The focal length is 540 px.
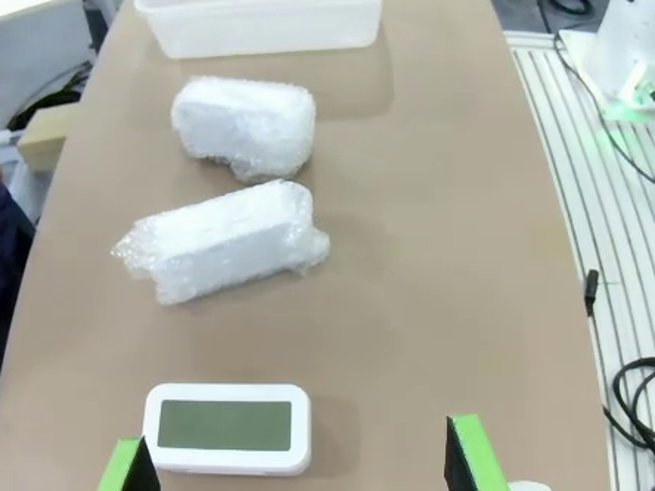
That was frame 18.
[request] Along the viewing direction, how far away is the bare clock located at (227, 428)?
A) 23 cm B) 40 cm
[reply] B)
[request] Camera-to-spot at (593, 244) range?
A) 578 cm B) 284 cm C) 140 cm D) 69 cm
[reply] D)
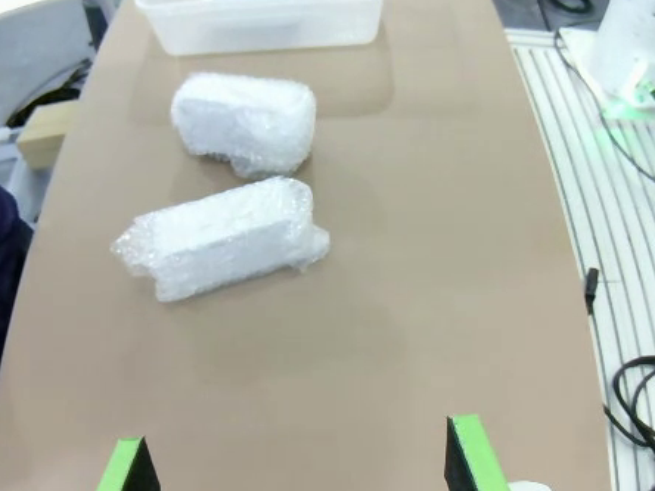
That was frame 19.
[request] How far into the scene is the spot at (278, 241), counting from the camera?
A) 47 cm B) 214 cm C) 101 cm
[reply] A)
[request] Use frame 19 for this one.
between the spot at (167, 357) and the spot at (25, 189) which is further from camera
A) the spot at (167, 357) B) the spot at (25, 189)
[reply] B)
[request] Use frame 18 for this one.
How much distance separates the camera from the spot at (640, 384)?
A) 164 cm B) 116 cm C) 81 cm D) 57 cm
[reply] D)
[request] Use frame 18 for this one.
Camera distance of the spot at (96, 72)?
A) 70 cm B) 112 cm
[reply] A)
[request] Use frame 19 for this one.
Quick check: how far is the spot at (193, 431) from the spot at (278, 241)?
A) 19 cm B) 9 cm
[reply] A)
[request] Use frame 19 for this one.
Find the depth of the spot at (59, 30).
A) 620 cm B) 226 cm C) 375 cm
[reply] B)
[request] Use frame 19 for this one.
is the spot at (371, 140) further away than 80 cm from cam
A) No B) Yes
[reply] A)
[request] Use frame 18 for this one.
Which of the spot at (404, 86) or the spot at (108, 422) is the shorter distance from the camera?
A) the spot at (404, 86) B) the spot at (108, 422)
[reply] B)
